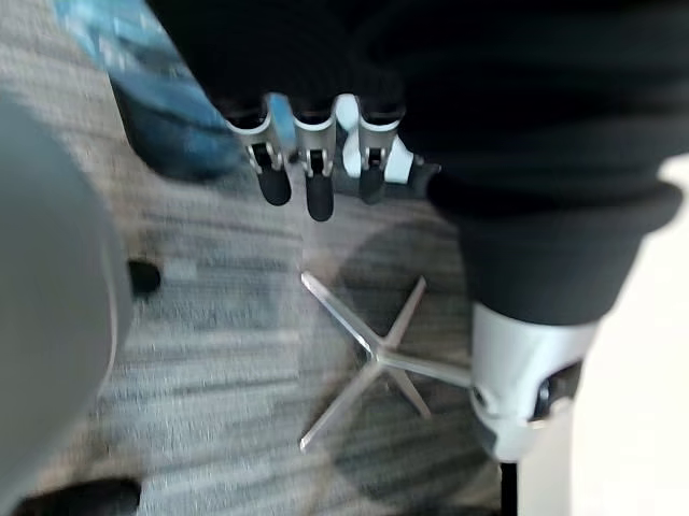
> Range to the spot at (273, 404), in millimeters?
Maybe 600 mm.
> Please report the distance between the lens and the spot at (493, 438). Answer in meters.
It's about 0.082 m away.
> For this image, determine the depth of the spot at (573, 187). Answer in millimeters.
48 mm, roughly.
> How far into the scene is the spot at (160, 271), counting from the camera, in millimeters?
525 mm or so.
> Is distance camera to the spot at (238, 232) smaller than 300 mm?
Nope.
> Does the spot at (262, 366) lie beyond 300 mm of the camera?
Yep.
